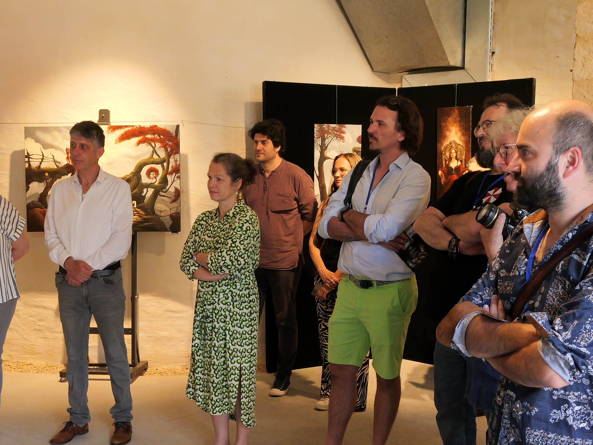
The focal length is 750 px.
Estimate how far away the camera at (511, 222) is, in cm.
225.8
